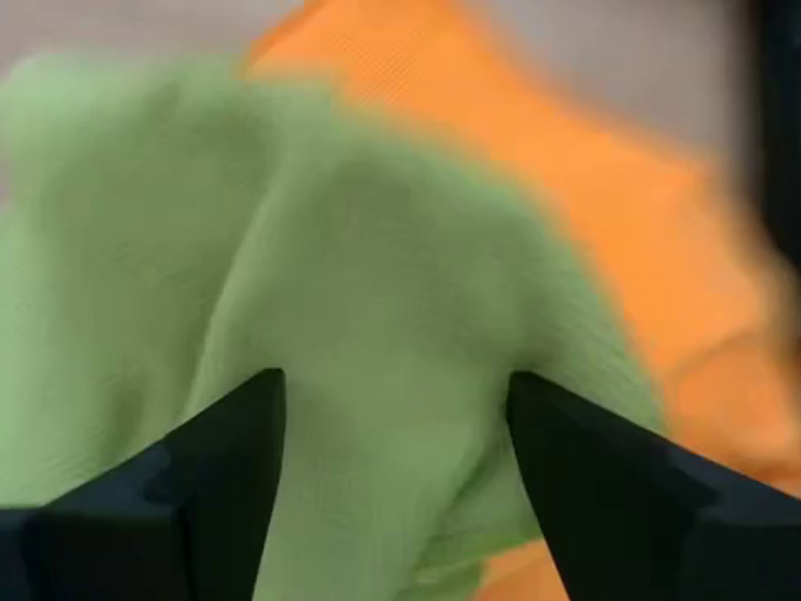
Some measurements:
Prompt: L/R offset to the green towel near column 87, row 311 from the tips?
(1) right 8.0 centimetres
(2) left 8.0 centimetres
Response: (2)

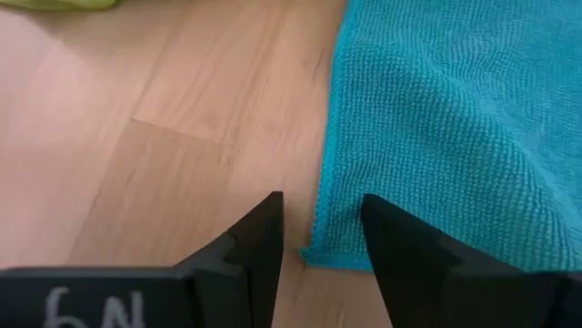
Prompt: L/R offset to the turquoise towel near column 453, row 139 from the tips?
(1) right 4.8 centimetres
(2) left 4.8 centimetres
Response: (1)

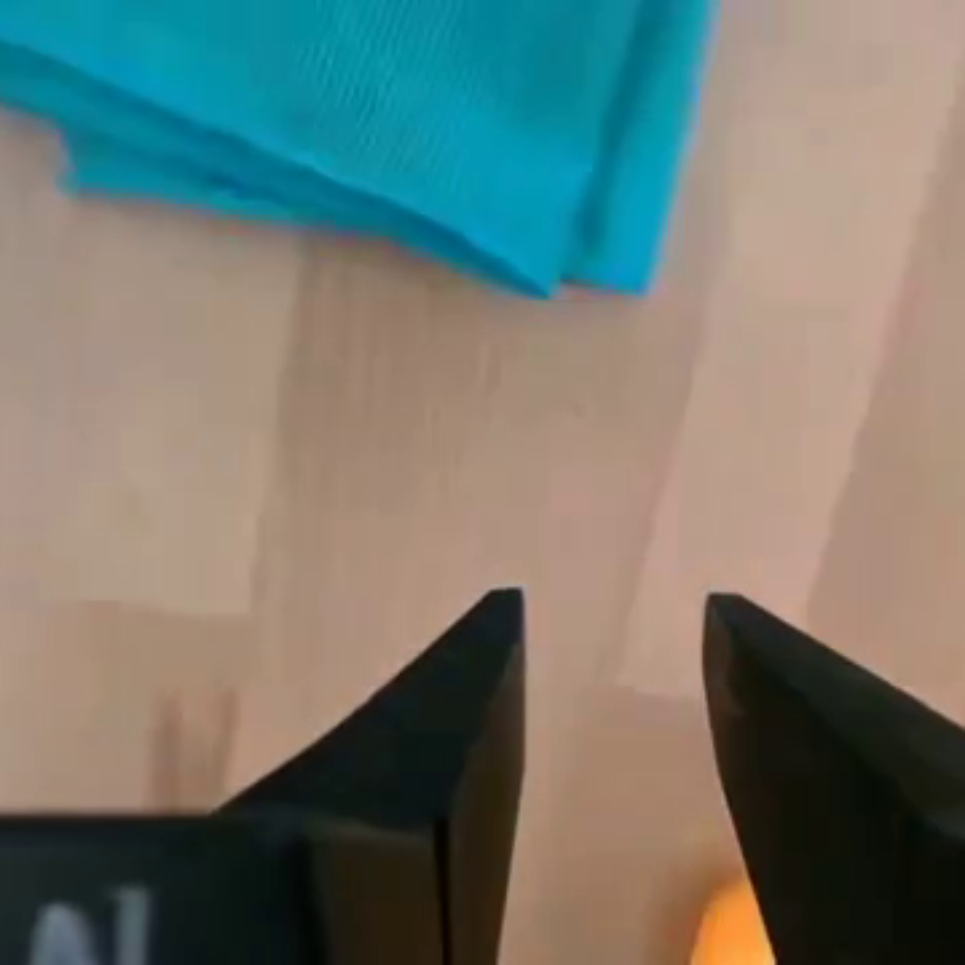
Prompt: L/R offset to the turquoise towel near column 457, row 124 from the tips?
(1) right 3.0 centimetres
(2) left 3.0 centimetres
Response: (2)

